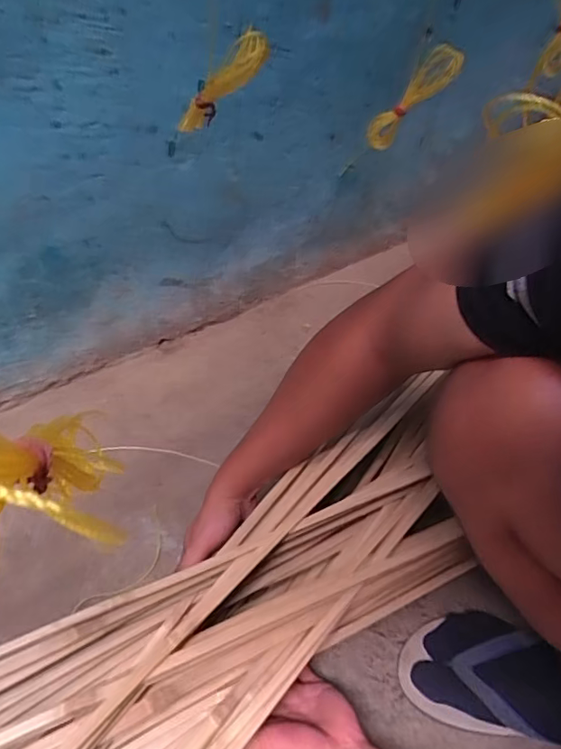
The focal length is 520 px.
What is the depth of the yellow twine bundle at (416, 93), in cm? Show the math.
Edge pixels: (459, 49), (367, 145)
Physical size ≈ 10.6 cm
Size in pixels = √((459 − 367)² + (145 − 49)²) = 133 px
Depth = focal length × physical size / size in pixels = 520 × 10.6 / 133 = 41.4 cm
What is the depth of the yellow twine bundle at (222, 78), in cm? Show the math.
Edge pixels: (263, 33), (186, 132)
Physical size ≈ 7.1 cm
Size in pixels = √((263 − 186)² + (132 − 33)²) = 125 px
Depth = focal length × physical size / size in pixels = 520 × 7.1 / 125 = 29.5 cm
